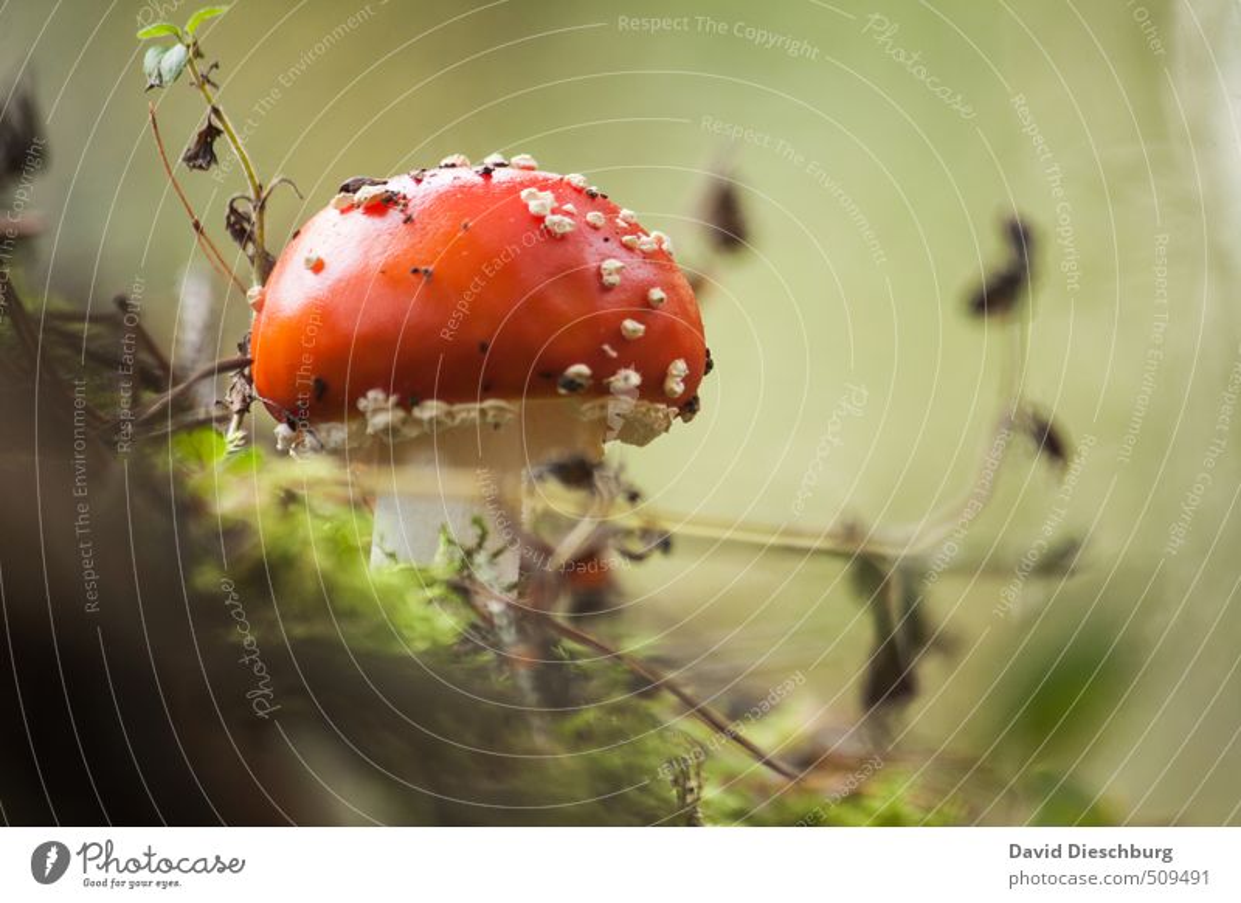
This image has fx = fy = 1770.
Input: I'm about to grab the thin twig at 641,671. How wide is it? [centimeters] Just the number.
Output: 0.2
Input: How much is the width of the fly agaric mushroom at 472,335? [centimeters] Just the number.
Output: 6.8
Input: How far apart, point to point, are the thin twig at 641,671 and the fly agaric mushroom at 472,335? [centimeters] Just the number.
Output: 7.1
